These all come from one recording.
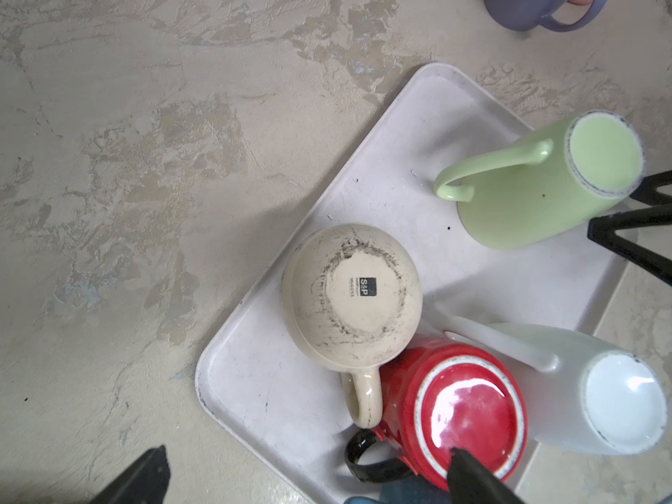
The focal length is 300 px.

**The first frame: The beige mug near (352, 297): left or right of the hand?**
I'm going with right.

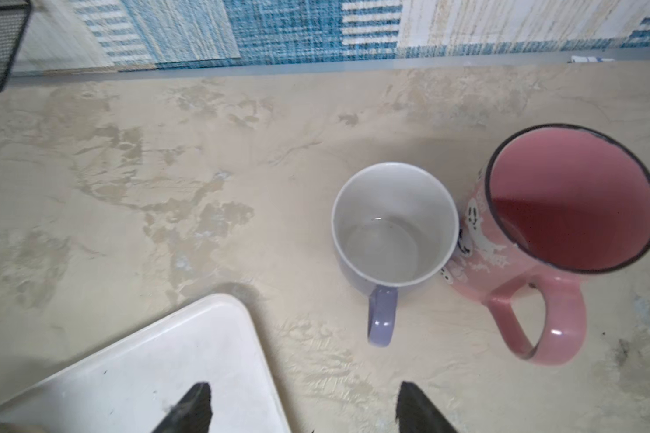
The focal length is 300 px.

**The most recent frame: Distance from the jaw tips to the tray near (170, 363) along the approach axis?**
Something like 13.6 centimeters.

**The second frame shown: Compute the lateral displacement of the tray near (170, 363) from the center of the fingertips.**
Looks like 12.3 centimeters left.

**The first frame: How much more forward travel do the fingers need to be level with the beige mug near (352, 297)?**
Roughly 9.4 centimeters.

